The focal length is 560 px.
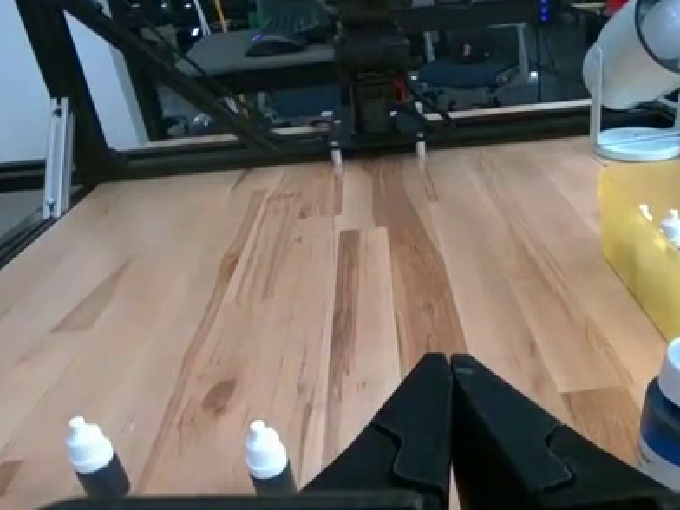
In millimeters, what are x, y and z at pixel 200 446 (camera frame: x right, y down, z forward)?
(-79, 110, 325)

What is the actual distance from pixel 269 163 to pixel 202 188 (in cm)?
9.9

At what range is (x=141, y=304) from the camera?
1.547ft

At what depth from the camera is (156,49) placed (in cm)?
70.6

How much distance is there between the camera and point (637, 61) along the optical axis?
0.559 metres

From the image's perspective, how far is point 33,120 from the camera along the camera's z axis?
9.166ft

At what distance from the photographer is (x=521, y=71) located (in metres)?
2.880

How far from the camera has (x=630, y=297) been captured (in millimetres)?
386

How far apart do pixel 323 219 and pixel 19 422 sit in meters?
0.318

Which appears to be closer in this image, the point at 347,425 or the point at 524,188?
the point at 347,425

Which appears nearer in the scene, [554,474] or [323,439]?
[554,474]

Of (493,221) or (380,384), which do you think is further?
(493,221)

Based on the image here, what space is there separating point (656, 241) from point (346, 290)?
22.6cm

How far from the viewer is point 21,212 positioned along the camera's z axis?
748 mm

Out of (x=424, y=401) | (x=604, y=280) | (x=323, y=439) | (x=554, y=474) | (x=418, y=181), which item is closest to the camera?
(x=554, y=474)

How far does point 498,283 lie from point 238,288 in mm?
211

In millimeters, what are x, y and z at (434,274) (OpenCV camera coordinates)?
(77, 16, 449)

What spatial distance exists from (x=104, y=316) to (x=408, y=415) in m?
0.435

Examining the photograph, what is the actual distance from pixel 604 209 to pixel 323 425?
27.5cm

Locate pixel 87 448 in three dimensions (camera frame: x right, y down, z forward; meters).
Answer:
(-0.118, 0.092, 0.272)

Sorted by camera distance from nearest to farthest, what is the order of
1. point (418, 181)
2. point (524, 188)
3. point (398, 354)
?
point (398, 354)
point (524, 188)
point (418, 181)

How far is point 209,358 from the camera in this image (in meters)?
0.394

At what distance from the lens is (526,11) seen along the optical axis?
111.8 cm
